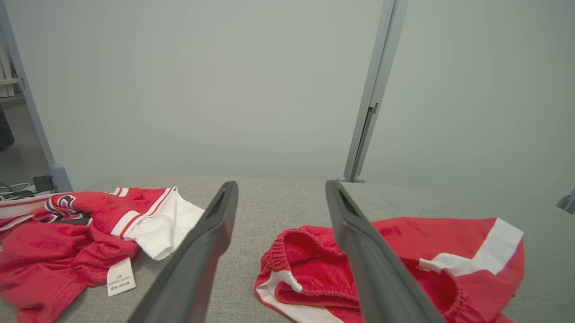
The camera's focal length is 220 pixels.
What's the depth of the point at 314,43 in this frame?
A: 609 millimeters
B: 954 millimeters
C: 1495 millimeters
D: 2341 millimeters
A
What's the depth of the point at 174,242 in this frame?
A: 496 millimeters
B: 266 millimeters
B
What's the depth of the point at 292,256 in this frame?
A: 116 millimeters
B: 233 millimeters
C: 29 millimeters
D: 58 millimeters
B
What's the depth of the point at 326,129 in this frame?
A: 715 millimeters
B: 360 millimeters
A
